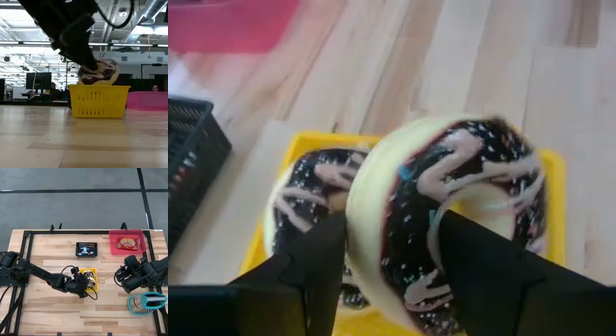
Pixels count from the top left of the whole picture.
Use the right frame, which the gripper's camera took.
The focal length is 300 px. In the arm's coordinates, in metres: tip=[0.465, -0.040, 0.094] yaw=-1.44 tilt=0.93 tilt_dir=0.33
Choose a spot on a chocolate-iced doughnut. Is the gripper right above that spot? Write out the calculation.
Chocolate-iced doughnut: pixel (408, 224)
Going straight down, the gripper lands at: (395, 223)
Offset right in the picture ≈ 0.007 m
Offset up in the picture ≈ -0.008 m
Picture right, in the arm's axes = (cos(yaw), sin(yaw)) = (cos(-1.44), sin(-1.44)) = (0.130, -0.991)
Picture up, in the arm's axes = (-sin(yaw), cos(yaw)) = (0.991, 0.130)
Move = offset right × picture right + offset up × picture up = 0.007 × (0.130, -0.991) + (-0.008) × (0.991, 0.130) = (-0.007, -0.008) m
Goal = tip + move = (0.465, -0.040) + (-0.007, -0.008) = (0.458, -0.048) m
Length of the move = √((-0.007)² + (-0.008)²) = 0.011 m
Lined up (within 0.02 m)? 0.011 < 0.02, so yes
